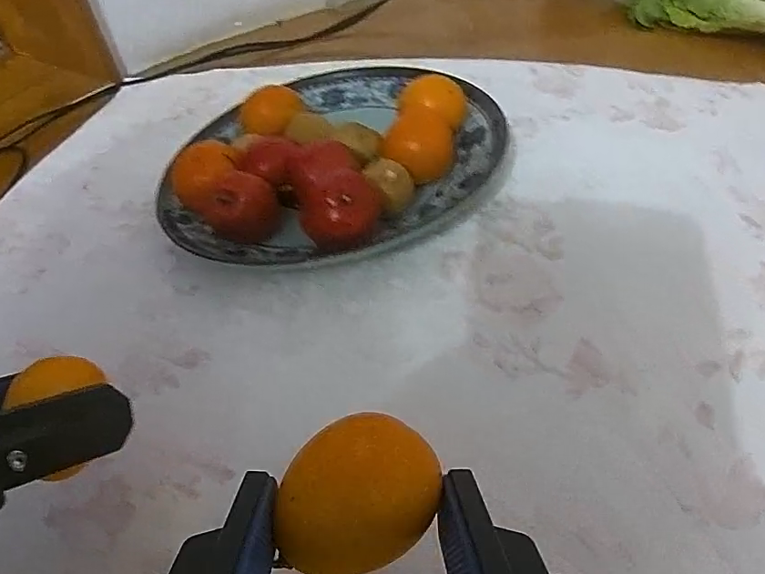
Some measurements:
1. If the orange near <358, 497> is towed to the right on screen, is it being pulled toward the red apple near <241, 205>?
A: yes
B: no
B
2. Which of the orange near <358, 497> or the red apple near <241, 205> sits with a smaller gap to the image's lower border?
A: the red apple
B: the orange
B
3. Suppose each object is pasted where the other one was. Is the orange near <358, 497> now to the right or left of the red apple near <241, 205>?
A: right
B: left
B
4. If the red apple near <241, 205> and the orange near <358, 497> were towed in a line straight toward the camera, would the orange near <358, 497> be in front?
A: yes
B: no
A
